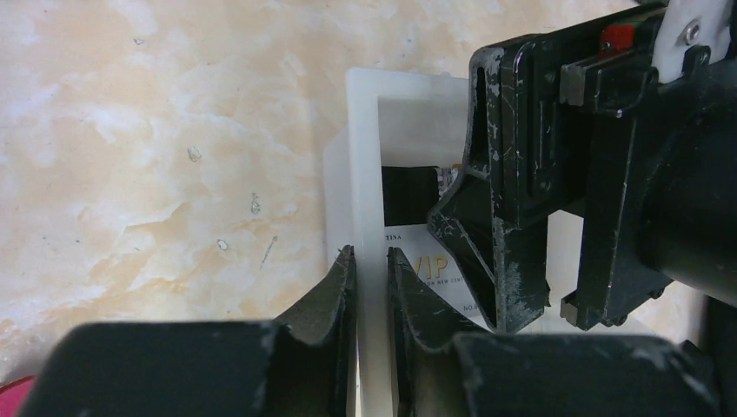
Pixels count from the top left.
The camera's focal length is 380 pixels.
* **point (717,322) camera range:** 29.1 centimeters
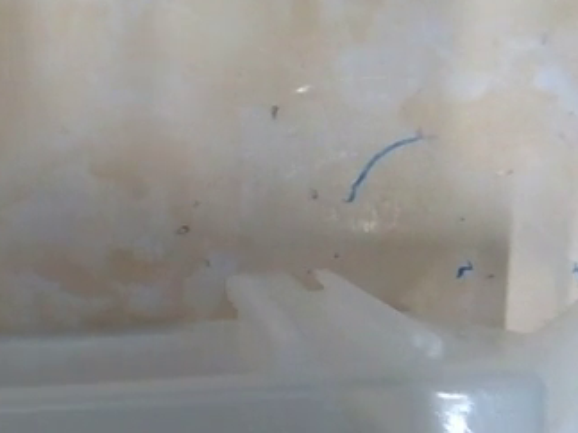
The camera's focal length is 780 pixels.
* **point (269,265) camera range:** 15.5 centimeters
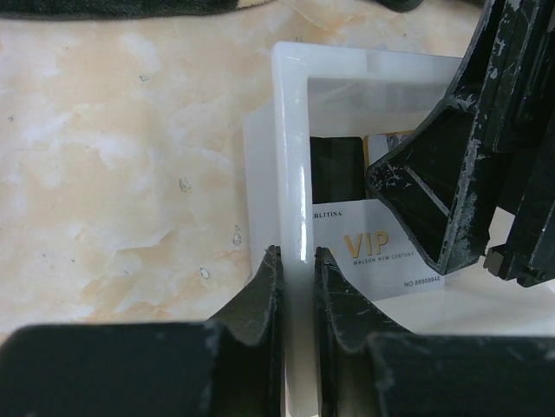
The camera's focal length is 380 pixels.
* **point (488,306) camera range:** 19.2 centimeters
